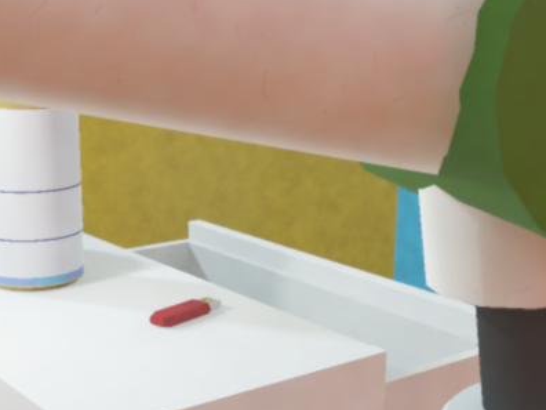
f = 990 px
The range from the camera to the can at column 28, row 195 is 61.7cm.
The range from the camera to the USB stick at column 184, row 312 is 57.4cm.
The range from the camera to the surface at column 29, row 124 is 60.9cm.
The range from the camera to the surface at column 502, row 246 is 32.1cm.
The range from the camera to the surface at column 95, row 102 is 26.6cm.
The range from the camera to the surface at column 309, row 151 is 30.3cm.
